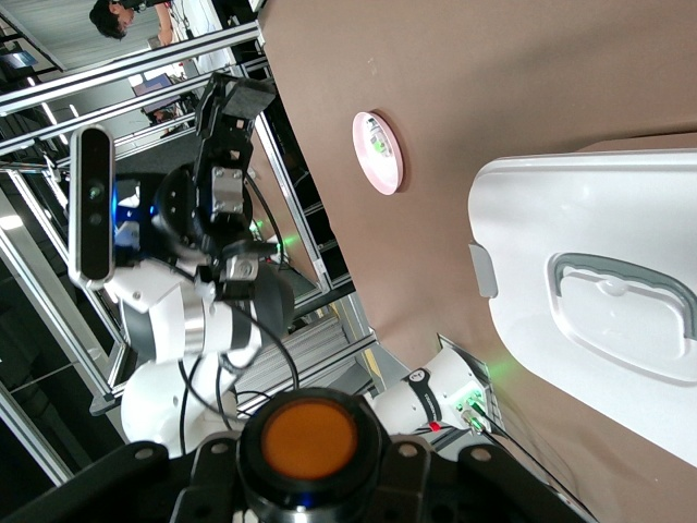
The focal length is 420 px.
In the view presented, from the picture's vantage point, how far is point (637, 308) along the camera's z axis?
0.30 metres

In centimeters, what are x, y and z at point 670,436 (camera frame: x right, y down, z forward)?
(24.4, 13.3, 32.0)

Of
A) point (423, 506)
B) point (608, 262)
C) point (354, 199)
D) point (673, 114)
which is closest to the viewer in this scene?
point (423, 506)

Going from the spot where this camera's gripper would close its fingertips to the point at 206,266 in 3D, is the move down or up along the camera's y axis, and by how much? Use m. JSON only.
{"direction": "up", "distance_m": 0.057}

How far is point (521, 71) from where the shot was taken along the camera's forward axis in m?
0.49

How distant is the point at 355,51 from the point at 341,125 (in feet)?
0.79

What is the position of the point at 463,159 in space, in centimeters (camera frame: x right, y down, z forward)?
(17.8, -16.4, 66.7)

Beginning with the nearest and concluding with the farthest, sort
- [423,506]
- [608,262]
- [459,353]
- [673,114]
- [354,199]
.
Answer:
1. [423,506]
2. [608,262]
3. [673,114]
4. [459,353]
5. [354,199]

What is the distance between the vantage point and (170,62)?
50.00 inches

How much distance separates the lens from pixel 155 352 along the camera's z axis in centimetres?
35.8

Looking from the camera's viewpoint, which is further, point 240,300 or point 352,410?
point 240,300

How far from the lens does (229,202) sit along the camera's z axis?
0.34 meters

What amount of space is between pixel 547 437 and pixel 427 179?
21.52 inches

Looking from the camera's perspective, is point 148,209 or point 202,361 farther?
point 202,361

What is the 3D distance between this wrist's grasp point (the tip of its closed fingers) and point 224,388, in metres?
0.33

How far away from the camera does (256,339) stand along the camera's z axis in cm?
40.0

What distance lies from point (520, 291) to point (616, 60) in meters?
0.23

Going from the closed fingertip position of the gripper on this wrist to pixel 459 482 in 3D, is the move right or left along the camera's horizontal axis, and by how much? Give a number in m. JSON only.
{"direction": "right", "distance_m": 0.037}

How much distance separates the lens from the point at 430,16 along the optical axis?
59.0 cm

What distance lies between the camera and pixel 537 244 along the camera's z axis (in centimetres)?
36.6

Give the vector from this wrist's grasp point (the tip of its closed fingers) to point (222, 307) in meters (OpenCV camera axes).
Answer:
(-0.103, -0.021, 0.208)

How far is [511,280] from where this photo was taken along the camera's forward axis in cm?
42.0

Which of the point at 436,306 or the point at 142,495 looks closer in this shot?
the point at 142,495

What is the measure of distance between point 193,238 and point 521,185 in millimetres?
276

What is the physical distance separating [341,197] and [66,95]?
2.707 ft

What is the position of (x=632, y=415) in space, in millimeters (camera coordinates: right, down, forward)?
(233, 127, 347)

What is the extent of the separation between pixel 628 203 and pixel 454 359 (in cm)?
76.8
